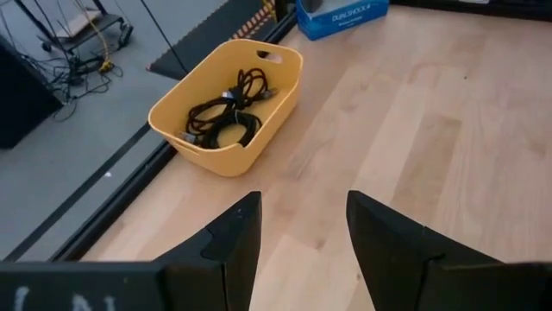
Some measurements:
Q: How far in the gripper's pointing direction does the bin located at <226, 157> lie beyond the fingertips? Answer in a sentence.
A: In the pointing direction, the distance still to close between the jaws and the bin located at <226, 157> is 21.2 centimetres.
Q: Are the gripper and the bin located at <226, 157> aligned to within 5 centimetres?
A: no
